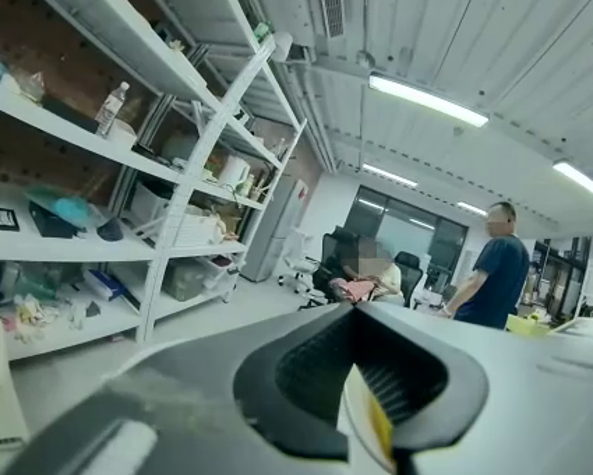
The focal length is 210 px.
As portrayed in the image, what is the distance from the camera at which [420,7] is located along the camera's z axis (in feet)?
2.640

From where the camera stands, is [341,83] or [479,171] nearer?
[341,83]

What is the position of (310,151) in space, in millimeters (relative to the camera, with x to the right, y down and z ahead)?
(244, -1746, 4079)

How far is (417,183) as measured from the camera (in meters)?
3.701

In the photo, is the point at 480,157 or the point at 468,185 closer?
the point at 480,157

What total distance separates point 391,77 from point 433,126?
4.141 ft

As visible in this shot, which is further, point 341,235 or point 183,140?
point 341,235

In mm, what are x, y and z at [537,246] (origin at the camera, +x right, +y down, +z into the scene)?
(6472, 636, 3543)

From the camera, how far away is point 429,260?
4.190 metres

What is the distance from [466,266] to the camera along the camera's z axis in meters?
3.971

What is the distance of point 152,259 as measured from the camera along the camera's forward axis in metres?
1.052

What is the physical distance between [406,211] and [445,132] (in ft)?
7.996

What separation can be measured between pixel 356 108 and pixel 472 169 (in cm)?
216.6

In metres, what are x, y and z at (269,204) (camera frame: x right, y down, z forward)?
(-0.340, -0.405, 2.668)

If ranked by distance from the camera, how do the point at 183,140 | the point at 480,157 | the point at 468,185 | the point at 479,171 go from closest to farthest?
the point at 183,140, the point at 480,157, the point at 479,171, the point at 468,185

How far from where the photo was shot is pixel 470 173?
2650mm

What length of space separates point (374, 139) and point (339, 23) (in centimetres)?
231.7

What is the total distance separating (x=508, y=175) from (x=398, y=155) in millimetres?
1914

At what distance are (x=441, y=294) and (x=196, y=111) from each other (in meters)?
5.449

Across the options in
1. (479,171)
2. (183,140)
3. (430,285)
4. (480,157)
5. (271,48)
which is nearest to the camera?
(271,48)

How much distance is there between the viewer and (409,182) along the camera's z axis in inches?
139.75

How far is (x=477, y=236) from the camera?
3.886 m

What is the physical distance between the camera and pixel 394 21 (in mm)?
1043
